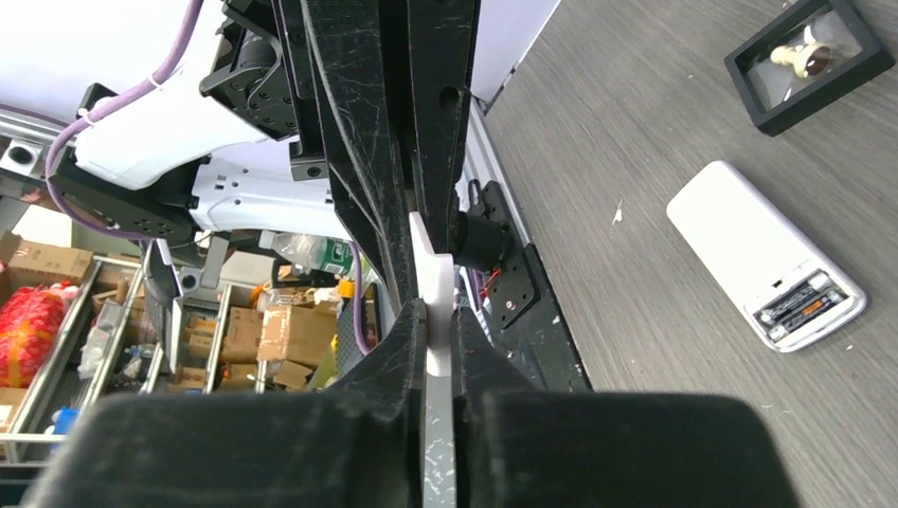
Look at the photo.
what length is the small white plastic rectangle at pixel (761, 258)
In mm, please. Return JSON. Answer: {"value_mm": 130}
Camera-to-small white plastic rectangle at pixel (761, 258) range (mm)? Return JSON. Answer: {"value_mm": 280}
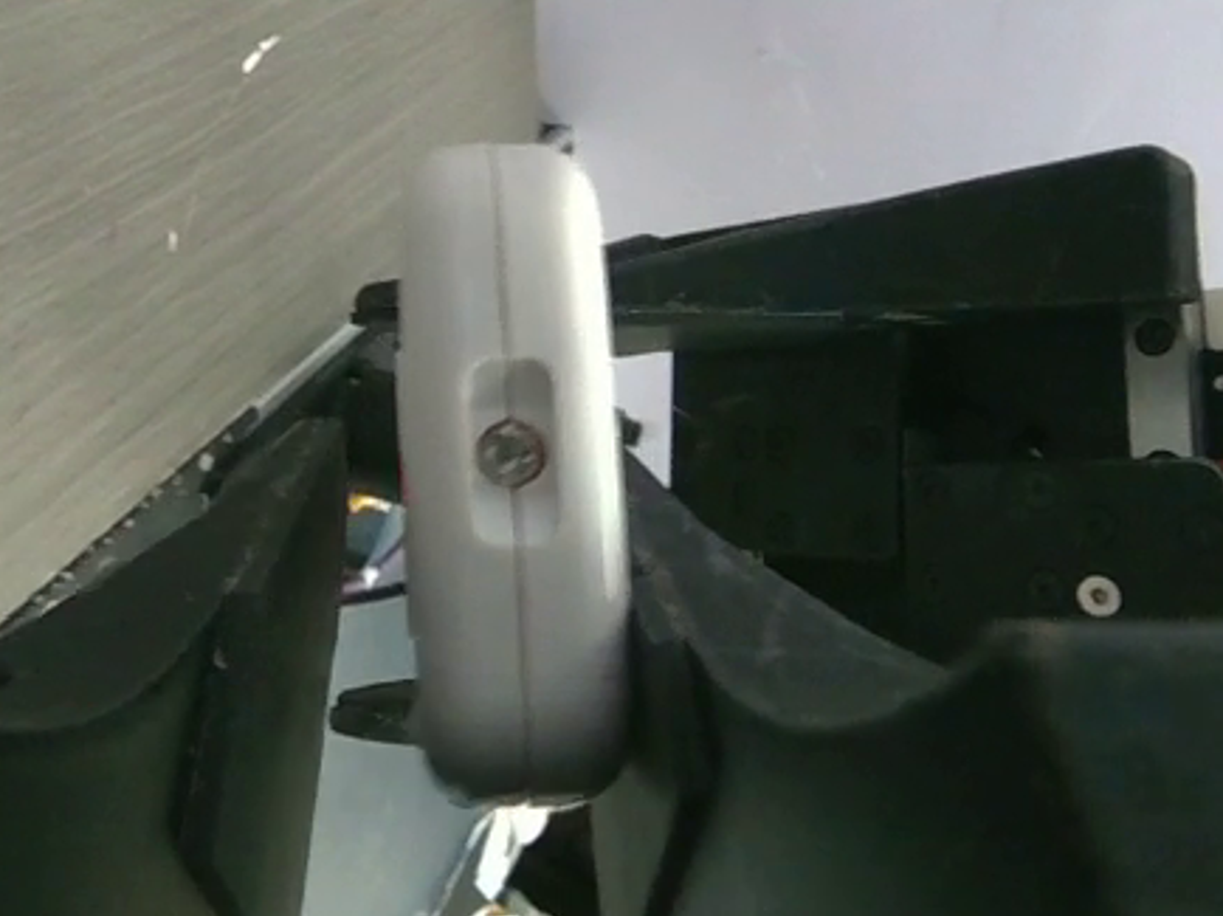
what length is the white remote control at pixel (508, 421)
In mm, please. Return JSON. Answer: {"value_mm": 53}
Camera-to-white remote control at pixel (508, 421) range (mm)? Return JSON. Answer: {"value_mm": 99}
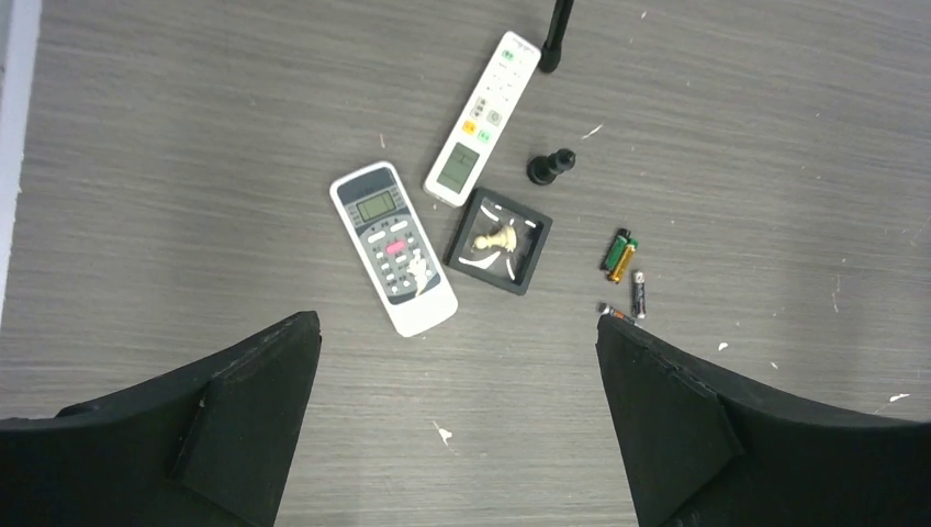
Camera-to-white chess pawn at pixel (502, 240) range (mm)? Return JSON. Answer: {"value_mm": 388}
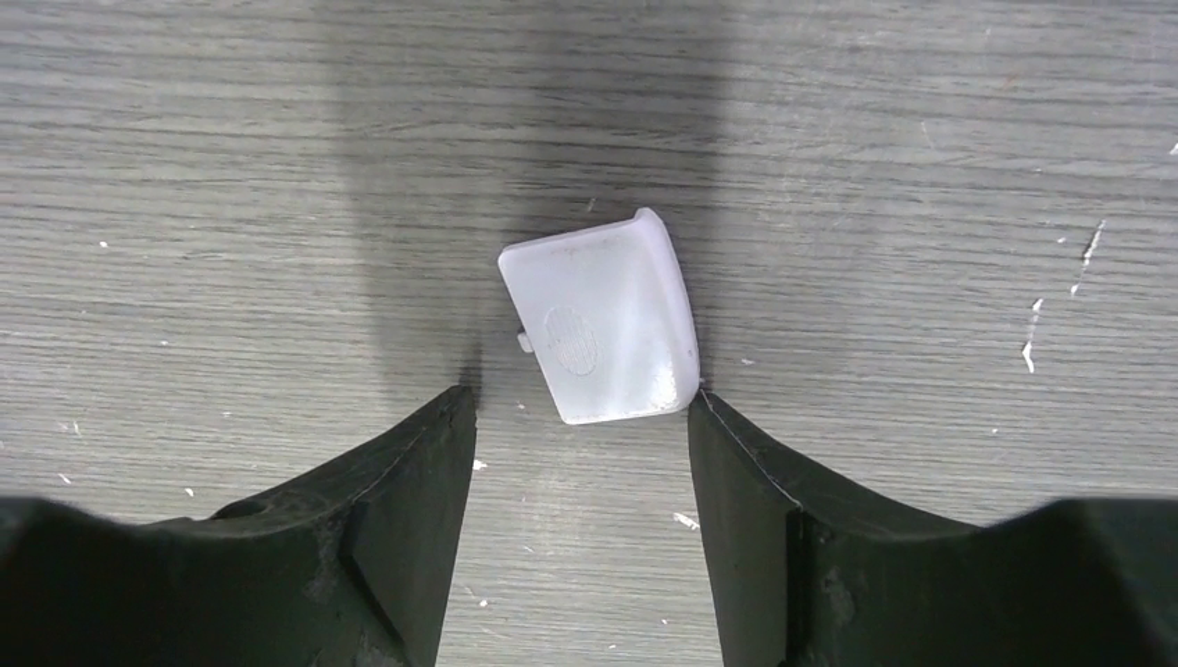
Camera-to-small white rectangular plastic cover at pixel (595, 278) range (mm)? Return JSON. Answer: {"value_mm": 124}
